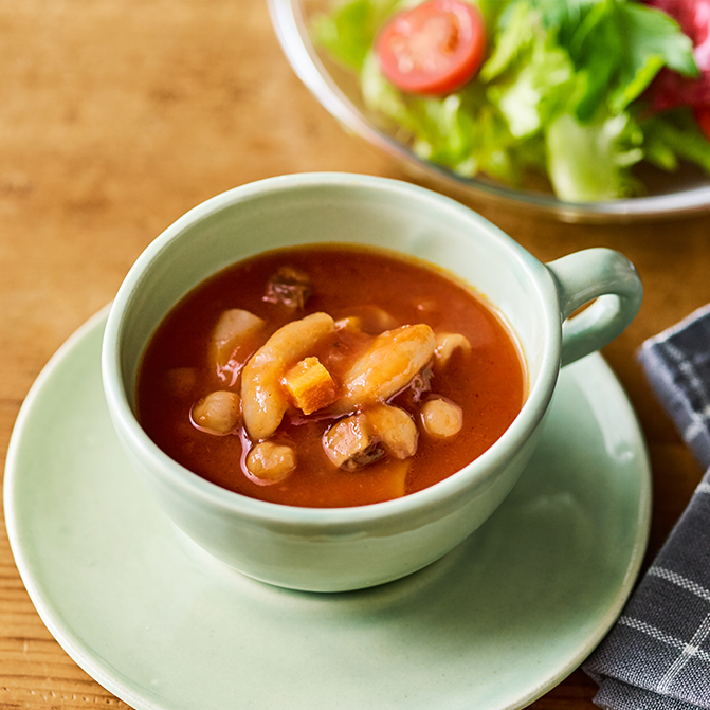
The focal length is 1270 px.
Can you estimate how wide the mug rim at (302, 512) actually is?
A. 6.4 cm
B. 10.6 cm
B
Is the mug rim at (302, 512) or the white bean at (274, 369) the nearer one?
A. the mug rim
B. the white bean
A
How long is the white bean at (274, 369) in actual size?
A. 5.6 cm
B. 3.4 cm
B
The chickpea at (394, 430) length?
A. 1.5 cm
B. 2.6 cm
A
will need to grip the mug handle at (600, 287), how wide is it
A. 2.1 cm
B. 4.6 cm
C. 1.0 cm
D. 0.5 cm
A
